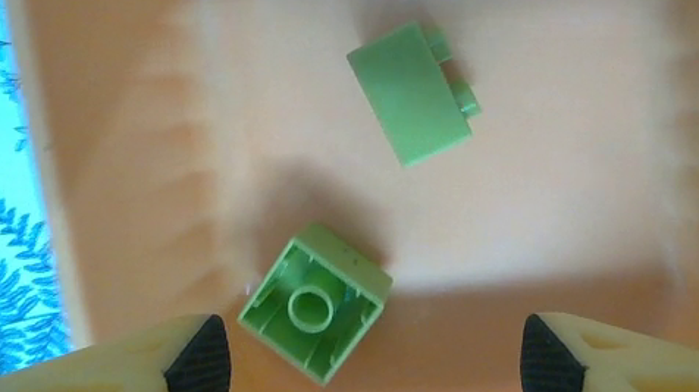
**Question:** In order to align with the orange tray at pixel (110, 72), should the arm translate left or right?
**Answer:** Left.

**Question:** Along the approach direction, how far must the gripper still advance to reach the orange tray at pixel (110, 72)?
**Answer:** 6.1 centimetres.

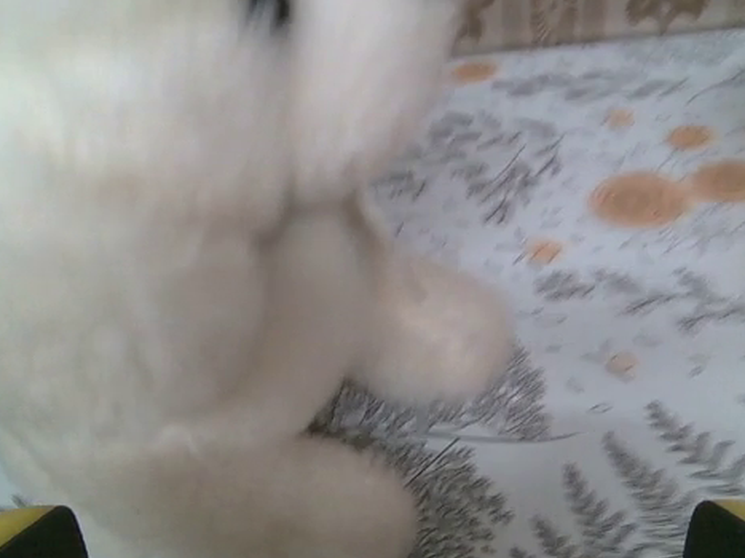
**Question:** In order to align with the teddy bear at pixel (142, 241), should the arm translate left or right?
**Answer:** Left.

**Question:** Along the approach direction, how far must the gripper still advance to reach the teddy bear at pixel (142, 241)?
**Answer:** 1.8 centimetres.

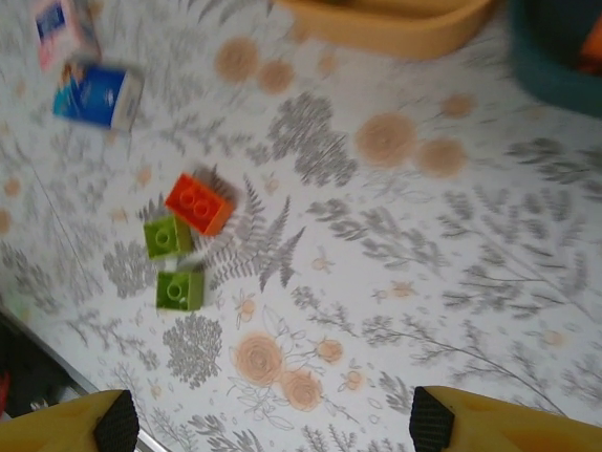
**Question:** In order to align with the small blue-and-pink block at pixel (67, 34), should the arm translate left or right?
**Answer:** Left.

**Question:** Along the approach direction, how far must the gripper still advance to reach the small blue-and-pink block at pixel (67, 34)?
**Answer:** 36.0 centimetres.

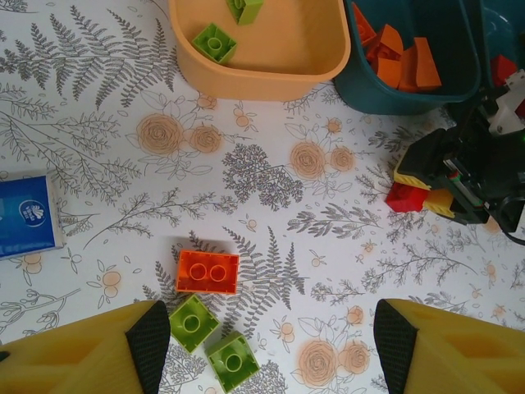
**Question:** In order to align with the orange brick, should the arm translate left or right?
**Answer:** Left.

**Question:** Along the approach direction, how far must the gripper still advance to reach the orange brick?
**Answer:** 13.4 centimetres.

